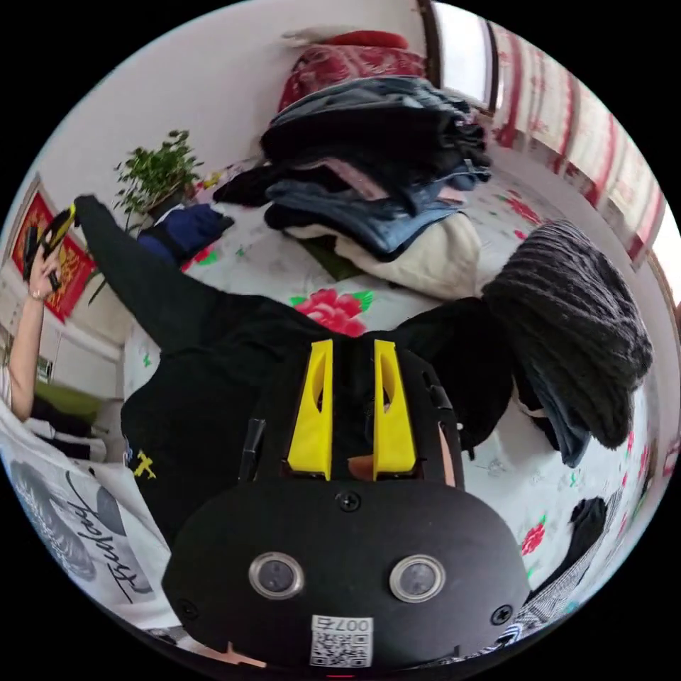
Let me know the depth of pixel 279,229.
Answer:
~43.0 centimeters.
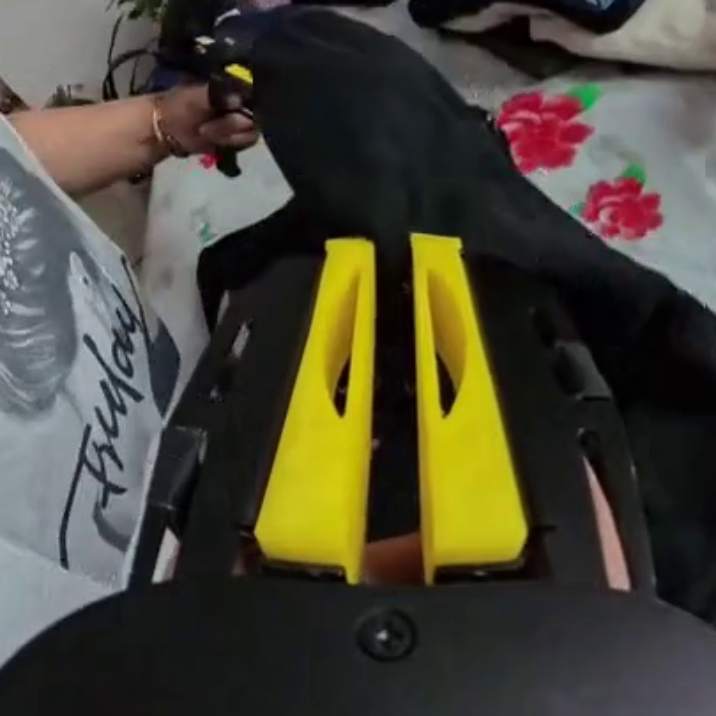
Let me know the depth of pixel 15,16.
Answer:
~106.4 centimeters.
